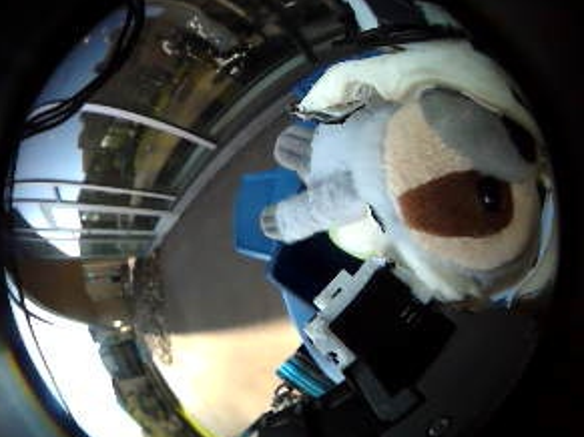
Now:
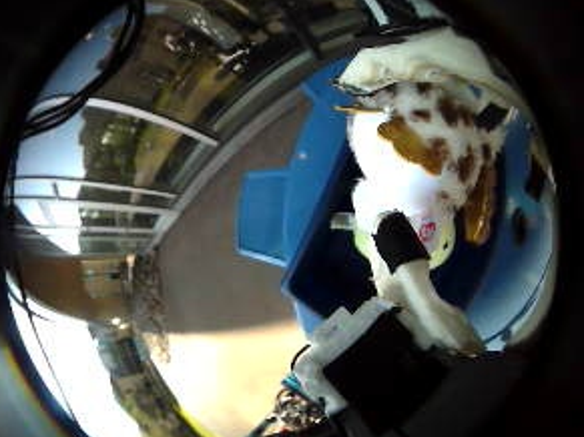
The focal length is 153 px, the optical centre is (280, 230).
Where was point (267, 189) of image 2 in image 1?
[264, 190]
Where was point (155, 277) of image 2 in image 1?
[156, 279]
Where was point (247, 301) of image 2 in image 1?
[247, 300]
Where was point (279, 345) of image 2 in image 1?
[278, 343]
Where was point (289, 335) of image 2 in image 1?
[288, 333]
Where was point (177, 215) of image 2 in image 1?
[177, 217]
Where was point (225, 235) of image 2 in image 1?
[225, 235]
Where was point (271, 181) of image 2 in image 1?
[267, 182]
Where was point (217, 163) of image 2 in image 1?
[216, 165]
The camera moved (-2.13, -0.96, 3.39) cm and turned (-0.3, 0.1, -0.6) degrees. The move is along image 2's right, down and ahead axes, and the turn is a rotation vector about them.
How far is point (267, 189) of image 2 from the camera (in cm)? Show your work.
Match in image 1: (264, 190)
Lens distortion: small
Corrected for the turn = (264, 190) rotated by (0.3, -0.1, 0.6) degrees = (264, 189)
Disparity in x = 264 - 267 = -3 px, too small to triangulate
Depth by eye: about 75.9 cm
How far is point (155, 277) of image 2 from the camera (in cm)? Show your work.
Match in image 1: (156, 279)
Lens distortion: too large to triangulate
Depth by eye: about 323.3 cm
